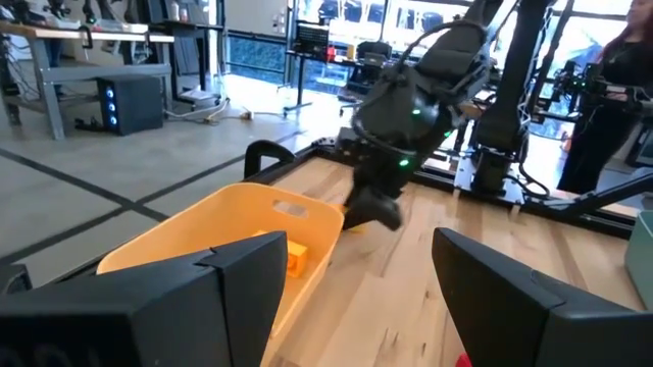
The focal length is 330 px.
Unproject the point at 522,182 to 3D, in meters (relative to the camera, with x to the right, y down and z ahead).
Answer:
(0.387, -0.007, 0.658)

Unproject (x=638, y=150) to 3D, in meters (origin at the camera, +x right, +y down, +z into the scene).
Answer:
(3.559, -0.419, 3.776)

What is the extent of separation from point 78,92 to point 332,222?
3.711 metres

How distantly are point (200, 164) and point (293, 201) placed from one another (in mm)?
2401

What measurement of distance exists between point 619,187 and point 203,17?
4244 mm

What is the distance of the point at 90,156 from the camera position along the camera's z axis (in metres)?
2.472

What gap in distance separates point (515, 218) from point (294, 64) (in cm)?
459.4

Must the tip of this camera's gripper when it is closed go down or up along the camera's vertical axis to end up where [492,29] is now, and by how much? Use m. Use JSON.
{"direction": "up", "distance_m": 0.203}

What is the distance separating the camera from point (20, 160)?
227.6cm

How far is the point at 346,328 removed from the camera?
0.318 m

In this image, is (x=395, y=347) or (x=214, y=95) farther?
(x=214, y=95)

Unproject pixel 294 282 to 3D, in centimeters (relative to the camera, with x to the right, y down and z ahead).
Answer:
(-3.8, 10.4, 35.6)

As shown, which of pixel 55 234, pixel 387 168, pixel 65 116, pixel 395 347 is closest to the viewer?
pixel 395 347

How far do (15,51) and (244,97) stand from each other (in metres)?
2.200

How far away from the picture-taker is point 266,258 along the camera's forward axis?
8.5 centimetres

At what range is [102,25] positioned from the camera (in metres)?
2.798

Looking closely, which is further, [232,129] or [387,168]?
[232,129]

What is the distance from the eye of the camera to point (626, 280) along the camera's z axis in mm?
449

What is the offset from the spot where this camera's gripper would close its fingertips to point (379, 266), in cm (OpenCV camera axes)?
(5.1, 8.1, 30.4)

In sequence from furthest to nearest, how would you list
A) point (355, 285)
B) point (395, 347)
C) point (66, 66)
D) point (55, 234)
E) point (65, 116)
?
point (65, 116)
point (66, 66)
point (55, 234)
point (355, 285)
point (395, 347)

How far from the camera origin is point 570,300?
0.198ft

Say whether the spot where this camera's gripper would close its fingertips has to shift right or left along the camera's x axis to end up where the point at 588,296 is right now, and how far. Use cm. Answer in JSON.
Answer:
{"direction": "right", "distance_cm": 3.9}

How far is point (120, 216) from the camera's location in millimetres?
1836

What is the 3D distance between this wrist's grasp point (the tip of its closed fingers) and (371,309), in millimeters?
263

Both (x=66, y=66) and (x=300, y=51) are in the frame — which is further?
(x=300, y=51)

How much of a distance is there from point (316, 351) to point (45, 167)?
275.8 cm

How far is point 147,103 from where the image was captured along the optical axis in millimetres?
3069
